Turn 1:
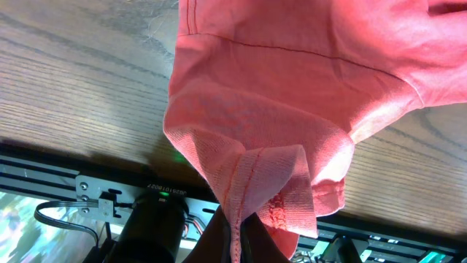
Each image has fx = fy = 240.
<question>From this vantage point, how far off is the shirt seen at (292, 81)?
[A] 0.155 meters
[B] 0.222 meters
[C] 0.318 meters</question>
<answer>B</answer>
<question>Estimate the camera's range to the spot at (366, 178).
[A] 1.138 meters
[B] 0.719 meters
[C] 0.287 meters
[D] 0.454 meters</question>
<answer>C</answer>
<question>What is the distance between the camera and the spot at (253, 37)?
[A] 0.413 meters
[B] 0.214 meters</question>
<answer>B</answer>
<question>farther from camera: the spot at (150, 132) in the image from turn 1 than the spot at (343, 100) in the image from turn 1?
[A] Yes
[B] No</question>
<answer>A</answer>
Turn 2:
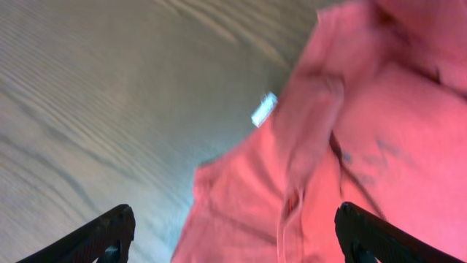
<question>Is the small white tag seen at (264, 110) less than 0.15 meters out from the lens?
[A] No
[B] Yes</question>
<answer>A</answer>
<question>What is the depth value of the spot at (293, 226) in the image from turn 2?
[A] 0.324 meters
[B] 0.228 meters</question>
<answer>B</answer>
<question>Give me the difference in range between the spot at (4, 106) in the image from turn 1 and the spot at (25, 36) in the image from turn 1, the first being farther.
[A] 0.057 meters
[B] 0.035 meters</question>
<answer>B</answer>
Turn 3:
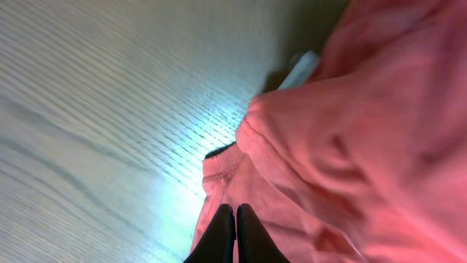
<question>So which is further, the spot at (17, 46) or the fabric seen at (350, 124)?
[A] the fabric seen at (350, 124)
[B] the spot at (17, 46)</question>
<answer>B</answer>
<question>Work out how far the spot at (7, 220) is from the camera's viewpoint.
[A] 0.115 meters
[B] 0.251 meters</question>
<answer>B</answer>
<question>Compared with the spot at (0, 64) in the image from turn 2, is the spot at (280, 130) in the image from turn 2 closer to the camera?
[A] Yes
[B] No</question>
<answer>A</answer>
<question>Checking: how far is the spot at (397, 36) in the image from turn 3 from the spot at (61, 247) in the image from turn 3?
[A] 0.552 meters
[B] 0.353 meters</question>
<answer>B</answer>
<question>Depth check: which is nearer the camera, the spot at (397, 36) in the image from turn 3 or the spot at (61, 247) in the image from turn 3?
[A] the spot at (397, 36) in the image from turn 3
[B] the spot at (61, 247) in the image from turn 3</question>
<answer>A</answer>
